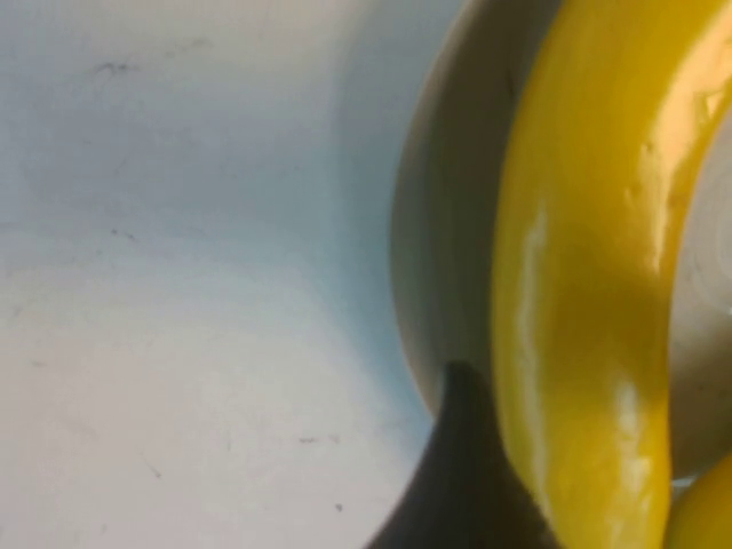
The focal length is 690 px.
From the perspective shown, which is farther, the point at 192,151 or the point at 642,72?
the point at 192,151

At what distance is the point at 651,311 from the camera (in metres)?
0.139

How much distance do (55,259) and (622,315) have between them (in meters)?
0.142

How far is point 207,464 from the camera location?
0.208m

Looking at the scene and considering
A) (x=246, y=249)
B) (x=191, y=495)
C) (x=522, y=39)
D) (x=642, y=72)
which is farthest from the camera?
(x=191, y=495)

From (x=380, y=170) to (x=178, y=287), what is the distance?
0.206 ft

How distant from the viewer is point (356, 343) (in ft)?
0.619

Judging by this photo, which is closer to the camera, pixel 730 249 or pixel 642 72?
pixel 642 72

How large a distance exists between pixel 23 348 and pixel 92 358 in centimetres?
1.9

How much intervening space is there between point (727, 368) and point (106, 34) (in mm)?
176

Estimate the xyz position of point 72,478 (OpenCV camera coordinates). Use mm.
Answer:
(-86, 59, 209)

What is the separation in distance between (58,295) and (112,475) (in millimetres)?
59

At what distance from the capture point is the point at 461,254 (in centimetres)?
17.6

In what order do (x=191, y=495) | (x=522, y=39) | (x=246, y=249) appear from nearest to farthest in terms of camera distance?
(x=522, y=39), (x=246, y=249), (x=191, y=495)

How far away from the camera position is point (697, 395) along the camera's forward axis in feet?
0.605

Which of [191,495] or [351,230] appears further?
[191,495]

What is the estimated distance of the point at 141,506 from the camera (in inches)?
8.40

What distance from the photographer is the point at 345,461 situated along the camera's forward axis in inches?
8.18

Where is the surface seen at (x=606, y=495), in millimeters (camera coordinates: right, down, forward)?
(53, 45, 146)

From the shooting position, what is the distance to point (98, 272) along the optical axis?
185 millimetres

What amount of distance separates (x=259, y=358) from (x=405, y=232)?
0.055 metres

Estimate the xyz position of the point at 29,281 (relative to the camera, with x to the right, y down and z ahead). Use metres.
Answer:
(-0.088, 0.000, 0.187)

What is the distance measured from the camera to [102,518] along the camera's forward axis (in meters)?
0.215
